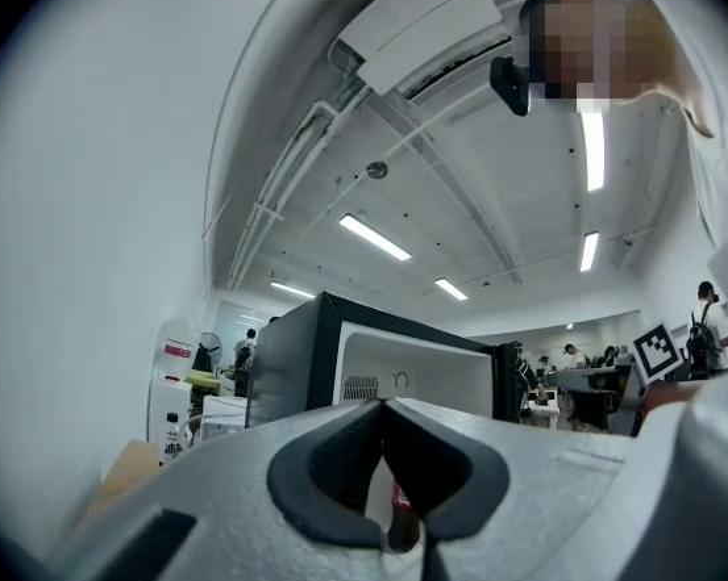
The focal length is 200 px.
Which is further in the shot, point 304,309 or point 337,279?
point 337,279

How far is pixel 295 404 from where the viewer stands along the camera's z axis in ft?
0.490

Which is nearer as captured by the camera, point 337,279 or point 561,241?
point 561,241

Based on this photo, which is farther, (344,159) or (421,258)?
(421,258)

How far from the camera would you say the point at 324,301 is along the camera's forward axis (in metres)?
0.167

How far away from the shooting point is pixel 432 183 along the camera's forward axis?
2.526 meters

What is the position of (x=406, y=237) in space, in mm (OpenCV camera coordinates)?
(806, -1044, 3736)

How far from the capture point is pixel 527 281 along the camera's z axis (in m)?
4.218

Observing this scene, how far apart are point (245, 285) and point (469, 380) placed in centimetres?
573.5

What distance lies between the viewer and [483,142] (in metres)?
1.759

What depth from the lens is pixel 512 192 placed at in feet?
7.363

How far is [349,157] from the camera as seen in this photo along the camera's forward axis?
233.2 cm

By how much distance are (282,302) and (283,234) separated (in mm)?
2137

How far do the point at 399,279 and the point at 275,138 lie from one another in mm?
4186

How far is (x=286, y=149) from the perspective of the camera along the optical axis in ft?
4.733

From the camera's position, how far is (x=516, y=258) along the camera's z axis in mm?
3536

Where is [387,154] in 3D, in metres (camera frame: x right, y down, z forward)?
(0.195, -1.244, 1.614)

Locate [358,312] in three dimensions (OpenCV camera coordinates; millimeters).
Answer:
(-5, 20, 185)

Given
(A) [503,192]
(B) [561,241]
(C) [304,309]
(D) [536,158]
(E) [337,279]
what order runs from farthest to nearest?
1. (E) [337,279]
2. (B) [561,241]
3. (A) [503,192]
4. (D) [536,158]
5. (C) [304,309]

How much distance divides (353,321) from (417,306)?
6.106 meters

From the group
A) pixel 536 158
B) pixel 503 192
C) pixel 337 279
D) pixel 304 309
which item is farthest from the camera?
pixel 337 279

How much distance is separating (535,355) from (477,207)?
4467 mm

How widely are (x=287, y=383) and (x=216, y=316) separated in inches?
216.50
